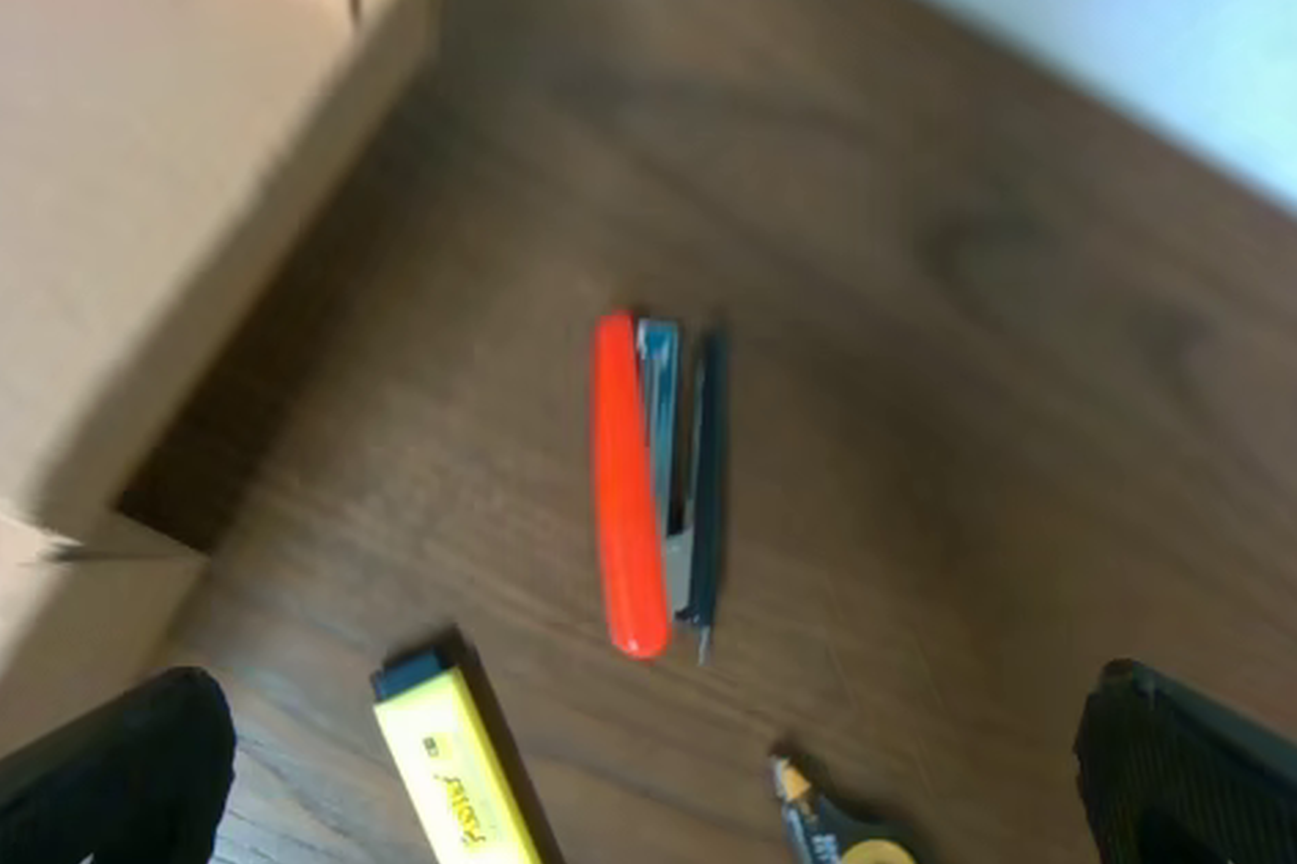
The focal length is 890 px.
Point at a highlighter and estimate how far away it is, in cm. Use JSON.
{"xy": [434, 730], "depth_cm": 24.8}
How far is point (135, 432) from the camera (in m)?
0.175
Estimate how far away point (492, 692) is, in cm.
26.6
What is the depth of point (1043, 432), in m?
0.315
